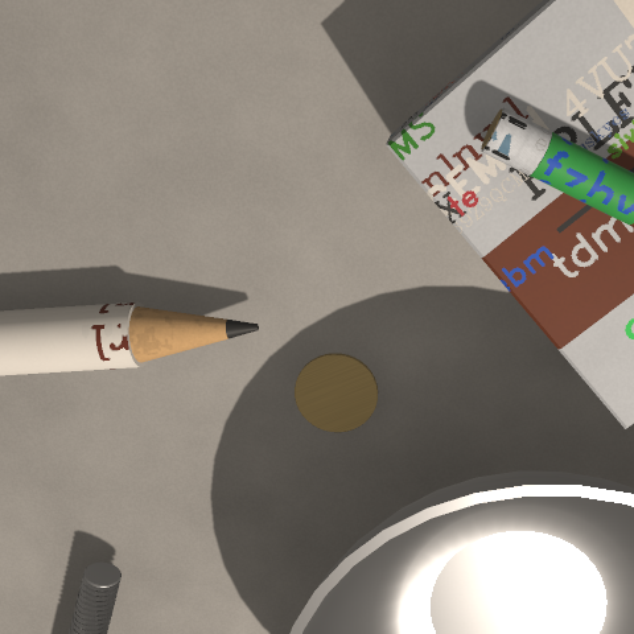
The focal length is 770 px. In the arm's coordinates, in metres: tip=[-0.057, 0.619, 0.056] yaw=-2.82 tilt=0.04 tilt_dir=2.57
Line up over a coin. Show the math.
Coin: pixel (336, 392)
Going straight down, the gripper lands at: (395, 328)
Gap right in the image ≈ -0.018 m
Gap up in the image ≈ -0.019 m
Image right, in the arm's axes = (cos(yaw), sin(yaw)) = (cos(-2.82), sin(-2.82)) = (-0.949, -0.316)
Image up, in the arm's axes = (-sin(yaw), cos(yaw)) = (0.316, -0.949)
Move = gap right × image right + gap up × image up = -0.018 × (-0.949, -0.316) + (-0.019) × (0.316, -0.949) = (0.011, 0.024) m
Target = tip + move = (-0.057, 0.619) + (0.011, 0.024) = (-0.046, 0.643) m
Distance to move = √(0.011² + 0.024²) = 0.026 m
Lined up already (within 0.02 m)? 0.026 ≥ 0.02, so no
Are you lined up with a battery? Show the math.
Battery: pixel (580, 173)
Going straight down, the gripper lands at: (395, 328)
Gap right in the image ≈ 0.043 m
Gap up in the image ≈ 0.050 m
Image right, in the arm's axes = (cos(yaw), sin(yaw)) = (cos(-2.82), sin(-2.82)) = (-0.949, -0.316)
Image up, in the arm's axes = (-sin(yaw), cos(yaw)) = (0.316, -0.949)
Move = gap right × image right + gap up × image up = 0.043 × (-0.949, -0.316) + 0.050 × (0.316, -0.949) = (-0.025, -0.061) m
Target = tip + move = (-0.057, 0.619) + (-0.025, -0.061) = (-0.082, 0.558) m
Distance to move = √((-0.025)² + (-0.061)²) = 0.066 m
Lined up (within 0.02 m)? 0.066 ≥ 0.02, so no
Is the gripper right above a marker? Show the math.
Marker: pixel (87, 337)
Going straight down, the gripper lands at: (395, 328)
Gap right in the image ≈ -0.085 m
Gap up in the image ≈ 0.005 m
Image right, in the arm's axes = (cos(yaw), sin(yaw)) = (cos(-2.82), sin(-2.82)) = (-0.949, -0.316)
Image up, in the arm's axes = (-sin(yaw), cos(yaw)) = (0.316, -0.949)
Move = gap right × image right + gap up × image up = -0.085 × (-0.949, -0.316) + 0.005 × (0.316, -0.949) = (0.082, 0.022) m
Target = tip + move = (-0.057, 0.619) + (0.082, 0.022) = (0.025, 0.641) m
Distance to move = √(0.082² + 0.022²) = 0.085 m
Lined up (within 0.02 m)? 0.085 ≥ 0.02, so no
